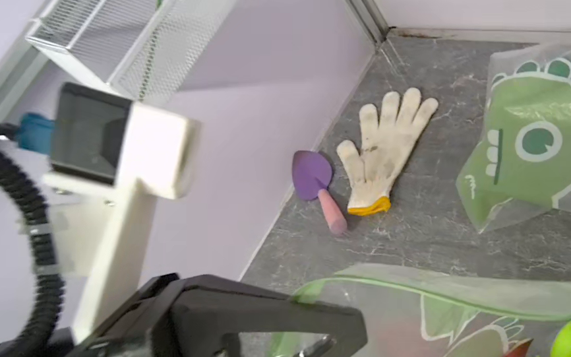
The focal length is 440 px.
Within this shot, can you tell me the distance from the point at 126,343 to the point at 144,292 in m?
0.047

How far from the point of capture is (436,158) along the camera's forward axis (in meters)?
0.607

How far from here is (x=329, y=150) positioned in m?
0.769

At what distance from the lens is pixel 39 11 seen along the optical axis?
0.594 metres

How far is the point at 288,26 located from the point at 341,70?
127mm

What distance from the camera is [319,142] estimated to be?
831 mm

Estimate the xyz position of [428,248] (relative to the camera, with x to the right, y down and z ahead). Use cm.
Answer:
(18.5, 8.3, 54.0)

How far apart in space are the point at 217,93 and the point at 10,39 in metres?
0.251

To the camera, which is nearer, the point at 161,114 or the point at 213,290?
the point at 161,114

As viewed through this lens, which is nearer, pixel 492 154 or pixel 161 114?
pixel 161 114

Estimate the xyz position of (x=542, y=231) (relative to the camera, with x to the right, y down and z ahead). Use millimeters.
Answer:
(287, 53, 453)

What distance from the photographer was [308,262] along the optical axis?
66.4 centimetres

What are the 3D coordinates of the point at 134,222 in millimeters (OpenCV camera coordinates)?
(-54, 16, 173)

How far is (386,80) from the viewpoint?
0.768 m

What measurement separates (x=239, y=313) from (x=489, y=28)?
25.89 inches

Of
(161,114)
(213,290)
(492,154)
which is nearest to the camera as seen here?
(161,114)

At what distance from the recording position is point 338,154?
738 millimetres

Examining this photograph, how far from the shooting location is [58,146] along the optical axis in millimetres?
174

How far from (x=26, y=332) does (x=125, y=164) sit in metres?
0.074

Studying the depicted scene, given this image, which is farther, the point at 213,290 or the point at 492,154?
the point at 492,154

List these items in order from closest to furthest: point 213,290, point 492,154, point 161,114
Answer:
1. point 161,114
2. point 213,290
3. point 492,154

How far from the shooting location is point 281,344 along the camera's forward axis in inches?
7.40

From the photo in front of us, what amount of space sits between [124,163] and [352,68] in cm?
72.8
